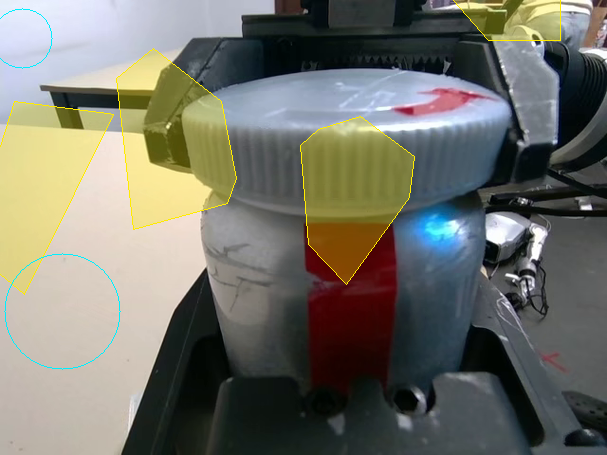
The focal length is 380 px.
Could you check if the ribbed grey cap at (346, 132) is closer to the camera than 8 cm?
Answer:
yes
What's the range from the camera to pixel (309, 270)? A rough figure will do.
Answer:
6 cm
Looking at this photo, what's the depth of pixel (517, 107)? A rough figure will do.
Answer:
7 cm
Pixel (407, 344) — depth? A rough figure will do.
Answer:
7 cm
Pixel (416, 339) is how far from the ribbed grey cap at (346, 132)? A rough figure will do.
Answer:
4 cm
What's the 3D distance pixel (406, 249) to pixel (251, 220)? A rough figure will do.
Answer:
3 cm
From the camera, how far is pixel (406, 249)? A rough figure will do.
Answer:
6 cm
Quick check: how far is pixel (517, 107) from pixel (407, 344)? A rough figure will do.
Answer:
5 cm
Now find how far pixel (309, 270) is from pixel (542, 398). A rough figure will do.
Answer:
5 cm
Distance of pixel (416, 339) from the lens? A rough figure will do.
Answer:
7 cm
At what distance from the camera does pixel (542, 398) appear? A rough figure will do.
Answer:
6 cm
